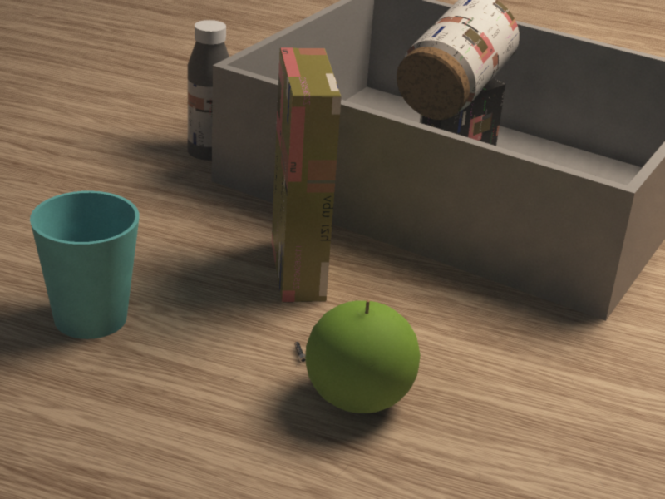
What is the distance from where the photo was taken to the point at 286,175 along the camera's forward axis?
35.44 inches

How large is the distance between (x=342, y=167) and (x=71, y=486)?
402mm

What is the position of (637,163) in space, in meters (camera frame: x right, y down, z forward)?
(0.316, -0.089, 1.201)

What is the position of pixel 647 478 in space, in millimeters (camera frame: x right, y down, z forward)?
(216, 157, 794)

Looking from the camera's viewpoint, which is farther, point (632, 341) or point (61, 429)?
point (632, 341)

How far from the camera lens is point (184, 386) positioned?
2.784 feet

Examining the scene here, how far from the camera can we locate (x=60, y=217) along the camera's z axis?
895 millimetres

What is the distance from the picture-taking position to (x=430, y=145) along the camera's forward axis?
974 millimetres

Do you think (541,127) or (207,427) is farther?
(541,127)

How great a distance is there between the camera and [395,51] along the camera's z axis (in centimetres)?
129.5

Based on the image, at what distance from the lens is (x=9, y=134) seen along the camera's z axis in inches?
46.45

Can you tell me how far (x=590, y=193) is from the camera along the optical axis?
91.5 cm

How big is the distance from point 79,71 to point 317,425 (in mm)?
666

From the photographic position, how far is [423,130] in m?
0.971

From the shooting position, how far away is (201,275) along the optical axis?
97.7 cm

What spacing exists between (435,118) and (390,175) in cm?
10.6

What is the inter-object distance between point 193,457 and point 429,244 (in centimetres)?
32.9

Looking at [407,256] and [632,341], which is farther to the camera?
[407,256]

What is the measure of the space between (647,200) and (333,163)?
0.264 meters

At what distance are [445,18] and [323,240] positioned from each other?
0.293m

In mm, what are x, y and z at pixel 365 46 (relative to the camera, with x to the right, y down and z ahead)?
(37, -228, 1298)

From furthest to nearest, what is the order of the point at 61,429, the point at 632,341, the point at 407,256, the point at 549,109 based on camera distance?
1. the point at 549,109
2. the point at 407,256
3. the point at 632,341
4. the point at 61,429

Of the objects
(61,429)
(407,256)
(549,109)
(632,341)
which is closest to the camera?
(61,429)
